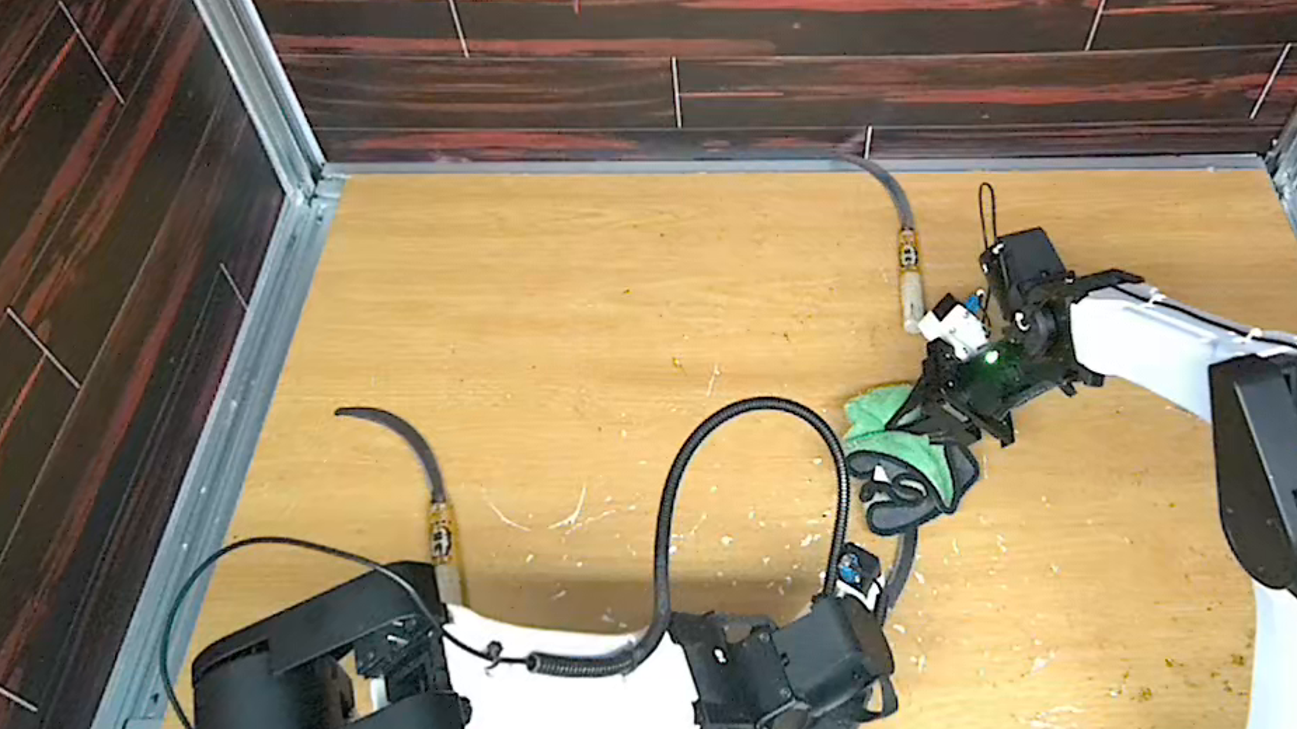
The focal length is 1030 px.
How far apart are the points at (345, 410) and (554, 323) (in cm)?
22.2
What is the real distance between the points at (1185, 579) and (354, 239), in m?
0.932
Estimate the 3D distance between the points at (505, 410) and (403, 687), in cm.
55.0
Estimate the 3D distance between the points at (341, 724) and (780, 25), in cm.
79.5
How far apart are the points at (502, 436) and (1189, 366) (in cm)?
64.7
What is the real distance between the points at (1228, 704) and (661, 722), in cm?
53.5
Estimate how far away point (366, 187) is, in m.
1.229
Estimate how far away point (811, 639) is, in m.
0.651
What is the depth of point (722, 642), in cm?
64.8
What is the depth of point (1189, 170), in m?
1.226
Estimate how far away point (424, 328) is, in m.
1.084
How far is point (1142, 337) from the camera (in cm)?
67.9
